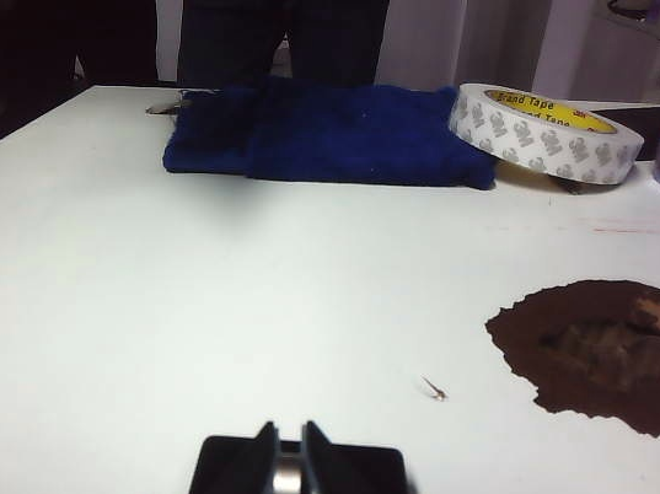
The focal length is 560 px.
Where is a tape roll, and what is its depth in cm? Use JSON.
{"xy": [548, 129], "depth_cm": 30.2}
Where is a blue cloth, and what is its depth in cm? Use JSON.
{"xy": [322, 149], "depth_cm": 33.9}
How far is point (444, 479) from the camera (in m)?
0.159
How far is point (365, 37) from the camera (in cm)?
105.8
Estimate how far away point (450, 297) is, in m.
0.233
